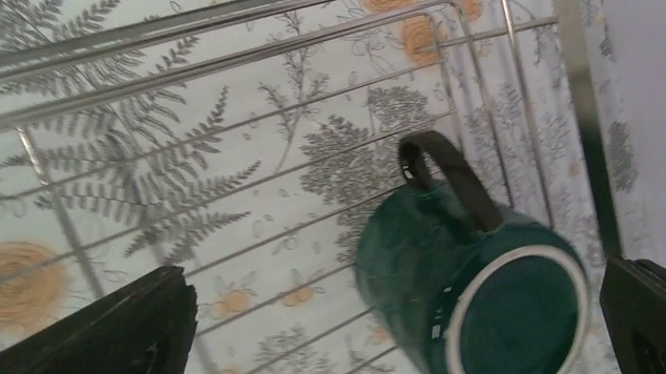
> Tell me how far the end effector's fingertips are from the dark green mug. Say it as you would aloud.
Eight centimetres
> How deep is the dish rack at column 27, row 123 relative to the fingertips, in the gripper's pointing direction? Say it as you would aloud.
Eleven centimetres
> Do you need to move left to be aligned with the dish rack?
Yes
